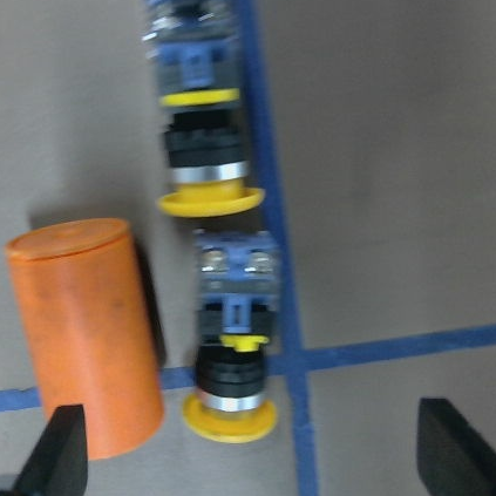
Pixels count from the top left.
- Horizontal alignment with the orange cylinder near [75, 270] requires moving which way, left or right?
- left
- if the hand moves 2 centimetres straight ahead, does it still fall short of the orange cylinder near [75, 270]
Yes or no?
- yes
